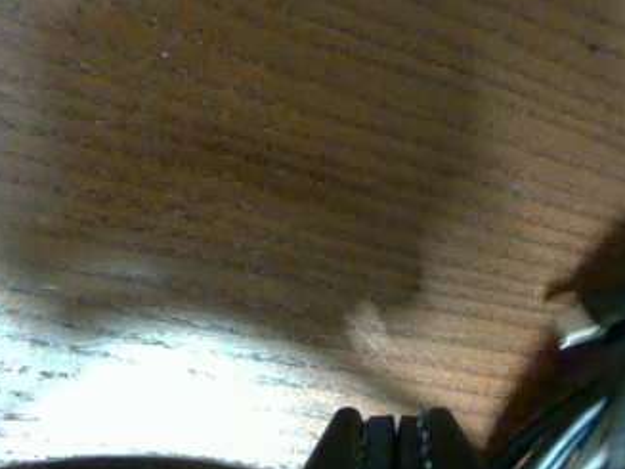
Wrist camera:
Prompt: Find which of the spot at pixel (597, 228) and the spot at pixel (427, 0) lies farther from the camera.
Response: the spot at pixel (597, 228)

Prompt: Need depth of the spot at pixel (140, 379) from the camera. A rough figure will do.
Response: roughly 108 millimetres

Prompt: How far is the spot at pixel (249, 205) from me, looking through this camera? A rough figure will do.
Response: roughly 101 millimetres

Prompt: does the camera sit more than 67 millimetres from the spot at pixel (396, 322)
Reply YES or NO.
Response: YES

Prompt: From this vantage point, how far off is the spot at pixel (304, 209)? A rough figure will do.
Response: roughly 103 millimetres

Prompt: Tell me if the spot at pixel (343, 290) is nearer to the camera than 200 millimetres. Reply YES or NO.
Response: YES

